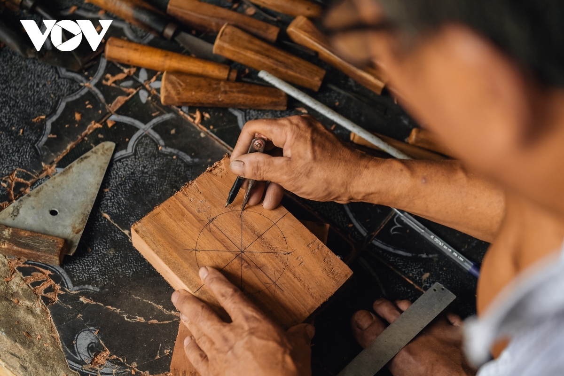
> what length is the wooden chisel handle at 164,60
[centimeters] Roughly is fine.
15 centimeters
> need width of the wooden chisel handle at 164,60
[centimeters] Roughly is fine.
2 centimeters
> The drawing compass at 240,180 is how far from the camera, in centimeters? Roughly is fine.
42 centimeters
